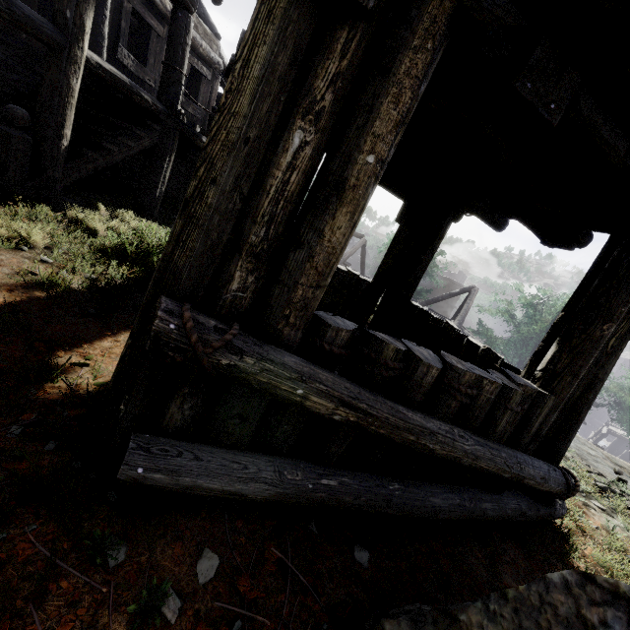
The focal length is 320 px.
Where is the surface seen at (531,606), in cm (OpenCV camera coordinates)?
(80, 108, 117)

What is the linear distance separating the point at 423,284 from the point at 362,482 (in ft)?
141

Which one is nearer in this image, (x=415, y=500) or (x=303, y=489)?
(x=303, y=489)

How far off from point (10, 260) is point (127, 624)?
11.4ft

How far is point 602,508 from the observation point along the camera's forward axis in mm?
3811

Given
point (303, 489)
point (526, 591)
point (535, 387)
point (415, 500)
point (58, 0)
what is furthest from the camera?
point (58, 0)

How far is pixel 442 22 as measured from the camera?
132cm

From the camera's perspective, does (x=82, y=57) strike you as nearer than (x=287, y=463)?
No

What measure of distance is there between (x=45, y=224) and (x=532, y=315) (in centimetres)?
3448

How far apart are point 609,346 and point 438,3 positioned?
9.69ft

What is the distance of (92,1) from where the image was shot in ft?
14.9

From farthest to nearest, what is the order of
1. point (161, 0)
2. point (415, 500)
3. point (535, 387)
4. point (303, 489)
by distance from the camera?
point (161, 0) > point (535, 387) > point (415, 500) > point (303, 489)

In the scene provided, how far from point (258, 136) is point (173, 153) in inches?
289

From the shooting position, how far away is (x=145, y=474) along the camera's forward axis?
4.71 ft

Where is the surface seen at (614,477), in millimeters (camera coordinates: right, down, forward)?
(5620, 3055, 5906)

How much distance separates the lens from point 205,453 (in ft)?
5.19

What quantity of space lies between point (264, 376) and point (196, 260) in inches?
24.0

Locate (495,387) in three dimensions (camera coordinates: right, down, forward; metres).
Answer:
(1.21, 0.48, 2.11)

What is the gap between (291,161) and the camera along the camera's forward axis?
1.38m

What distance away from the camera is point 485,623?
115cm

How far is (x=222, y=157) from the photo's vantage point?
132 centimetres

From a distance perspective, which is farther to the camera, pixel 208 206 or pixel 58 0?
pixel 58 0

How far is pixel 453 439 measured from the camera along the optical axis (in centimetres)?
198
